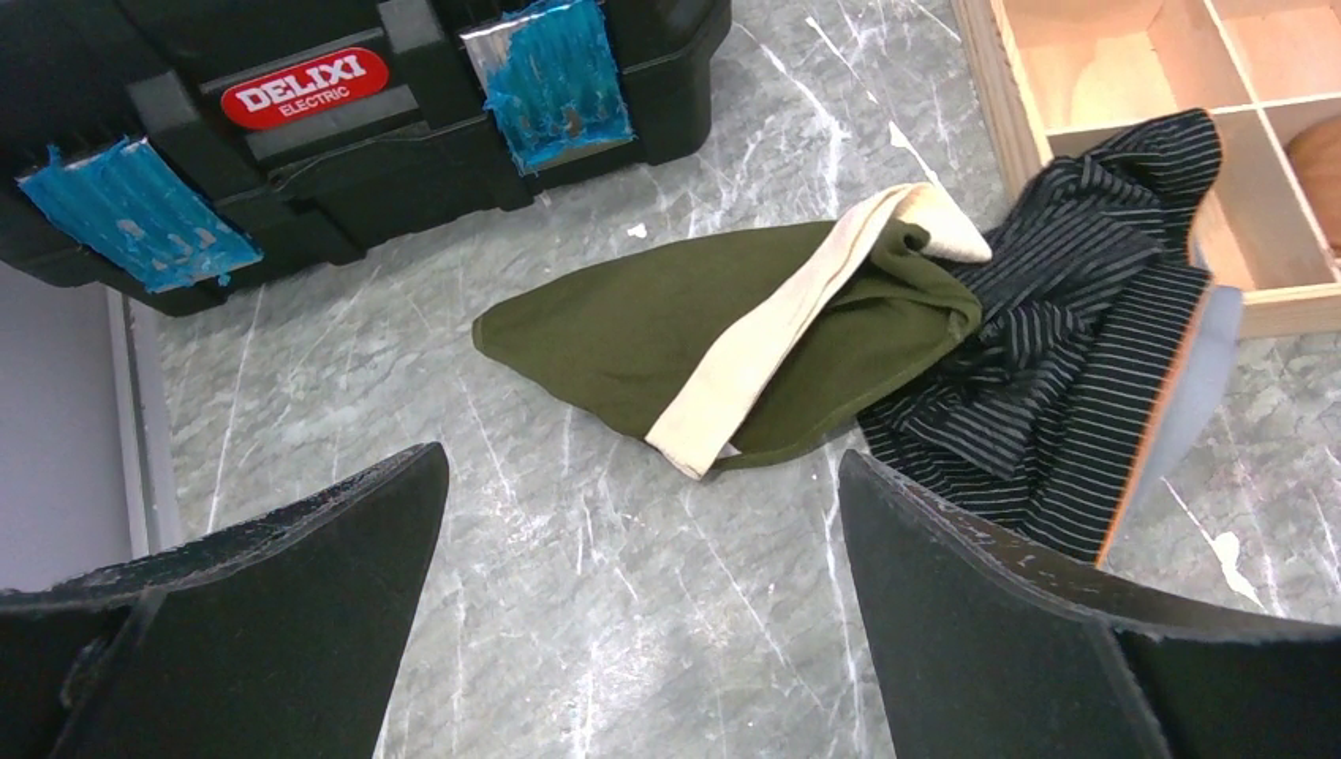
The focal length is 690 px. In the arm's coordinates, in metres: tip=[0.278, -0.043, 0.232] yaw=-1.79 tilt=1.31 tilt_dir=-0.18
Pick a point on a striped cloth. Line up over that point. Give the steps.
Striped cloth: pixel (1017, 426)
Where the gripper would land: (715, 594)
Offset right in the picture ≈ 0.141 m
Offset up in the picture ≈ 0.063 m
Picture right, in the arm's axes = (cos(yaw), sin(yaw)) = (cos(-1.79), sin(-1.79)) = (-0.217, -0.976)
Picture up, in the arm's axes = (-sin(yaw), cos(yaw)) = (0.976, -0.217)
Move = offset right × picture right + offset up × picture up = 0.141 × (-0.217, -0.976) + 0.063 × (0.976, -0.217) = (0.031, -0.151) m
Goal = tip + move = (0.278, -0.043) + (0.031, -0.151) = (0.309, -0.194) m
Distance to move = √(0.031² + (-0.151)²) = 0.154 m
Already lined up (within 0.02 m)? 0.154 ≥ 0.02, so no
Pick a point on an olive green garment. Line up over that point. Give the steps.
Olive green garment: pixel (608, 332)
Where the gripper would land: (715, 594)
Offset right in the picture ≈ -0.055 m
Offset up in the picture ≈ 0.136 m
Picture right, in the arm's axes = (cos(yaw), sin(yaw)) = (cos(-1.79), sin(-1.79)) = (-0.217, -0.976)
Picture up, in the arm's axes = (-sin(yaw), cos(yaw)) = (0.976, -0.217)
Move = offset right × picture right + offset up × picture up = -0.055 × (-0.217, -0.976) + 0.136 × (0.976, -0.217) = (0.145, 0.024) m
Goal = tip + move = (0.278, -0.043) + (0.145, 0.024) = (0.423, -0.019) m
Distance to move = √(0.145² + 0.024²) = 0.147 m
Already lined up (within 0.02 m)? 0.147 ≥ 0.02, so no
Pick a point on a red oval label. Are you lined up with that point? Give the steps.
Red oval label: pixel (309, 87)
Where the gripper would land: (715, 594)
Offset right in the picture ≈ -0.180 m
Offset up in the picture ≈ 0.213 m
Picture right, in the arm's axes = (cos(yaw), sin(yaw)) = (cos(-1.79), sin(-1.79)) = (-0.217, -0.976)
Picture up, in the arm's axes = (-sin(yaw), cos(yaw)) = (0.976, -0.217)
Move = offset right × picture right + offset up × picture up = -0.180 × (-0.217, -0.976) + 0.213 × (0.976, -0.217) = (0.247, 0.129) m
Goal = tip + move = (0.278, -0.043) + (0.247, 0.129) = (0.525, 0.086) m
Distance to move = √(0.247² + 0.129²) = 0.279 m
Lined up (within 0.02 m)? 0.279 ≥ 0.02, so no
